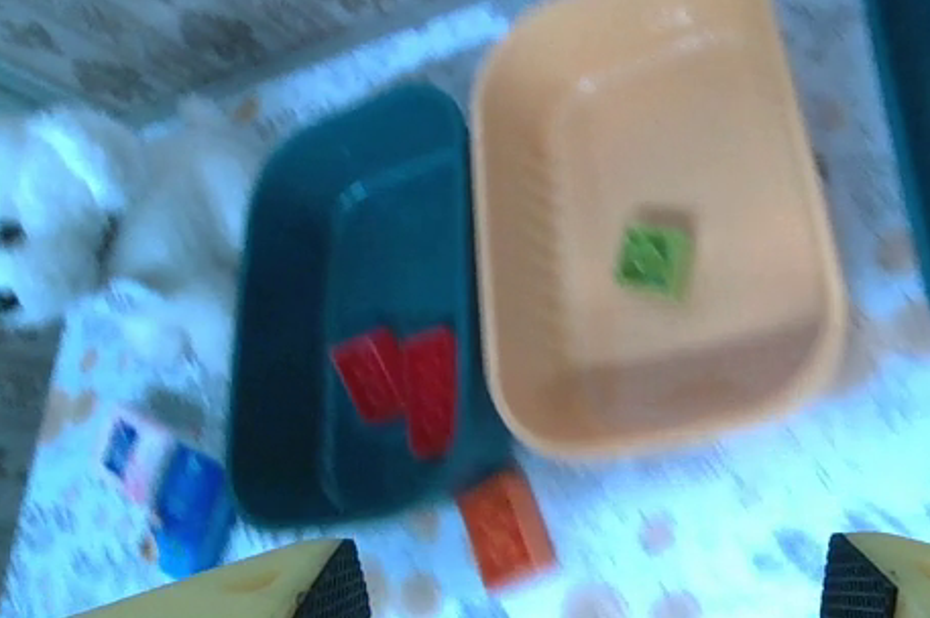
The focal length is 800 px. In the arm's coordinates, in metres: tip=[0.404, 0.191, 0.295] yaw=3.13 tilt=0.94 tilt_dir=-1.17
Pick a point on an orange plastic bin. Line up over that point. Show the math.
Orange plastic bin: pixel (542, 192)
Going straight down, the gripper lands at: (915, 587)
Gap right in the picture ≈ -0.161 m
Gap up in the picture ≈ 0.211 m
Picture right, in the arm's axes = (cos(yaw), sin(yaw)) = (cos(3.13), sin(3.13)) = (-1.000, 0.012)
Picture up, in the arm's axes = (-sin(yaw), cos(yaw)) = (-0.012, -1.000)
Move = gap right × picture right + gap up × picture up = -0.161 × (-1.000, 0.012) + 0.211 × (-0.012, -1.000) = (0.158, -0.213) m
New position = tip + move = (0.404, 0.191) + (0.158, -0.213) = (0.562, -0.022) m
Length of the move = √(0.158² + (-0.213)²) = 0.265 m
Lined up before the move (within 0.02 m)? 0.265 ≥ 0.02, so no
